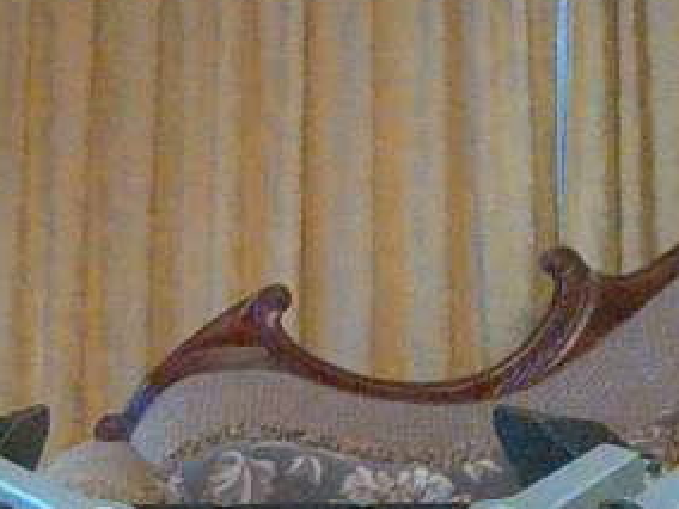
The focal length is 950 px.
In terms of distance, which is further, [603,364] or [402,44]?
[402,44]

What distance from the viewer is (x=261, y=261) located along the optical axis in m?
2.35

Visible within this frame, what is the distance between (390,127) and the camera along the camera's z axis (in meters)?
2.36

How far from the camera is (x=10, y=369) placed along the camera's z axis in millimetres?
2326

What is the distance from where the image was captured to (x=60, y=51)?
7.511 ft

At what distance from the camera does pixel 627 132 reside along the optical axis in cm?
240.2

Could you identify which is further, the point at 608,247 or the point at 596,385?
the point at 608,247

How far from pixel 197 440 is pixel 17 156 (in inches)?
41.90

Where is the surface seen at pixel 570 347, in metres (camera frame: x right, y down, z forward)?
(0.440, 0.176, 1.883)

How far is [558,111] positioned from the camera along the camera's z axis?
2.37 meters

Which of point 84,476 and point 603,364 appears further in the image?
point 603,364

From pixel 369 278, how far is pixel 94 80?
0.85m

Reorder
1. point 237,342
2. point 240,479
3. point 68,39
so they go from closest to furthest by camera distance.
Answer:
point 240,479, point 237,342, point 68,39

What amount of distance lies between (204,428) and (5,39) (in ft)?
4.00

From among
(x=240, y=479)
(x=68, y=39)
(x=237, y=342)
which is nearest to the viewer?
(x=240, y=479)

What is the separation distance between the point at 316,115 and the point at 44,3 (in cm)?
74.8

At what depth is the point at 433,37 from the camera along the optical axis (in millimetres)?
2358

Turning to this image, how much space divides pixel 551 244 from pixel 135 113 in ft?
3.54

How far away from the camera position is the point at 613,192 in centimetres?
239.4

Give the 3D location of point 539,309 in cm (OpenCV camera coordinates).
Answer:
(47.6, 12.9, 234.7)

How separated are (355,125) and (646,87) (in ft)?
2.41

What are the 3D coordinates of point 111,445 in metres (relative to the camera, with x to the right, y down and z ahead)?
(-0.433, 0.362, 1.762)

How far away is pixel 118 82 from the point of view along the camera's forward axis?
7.559 ft
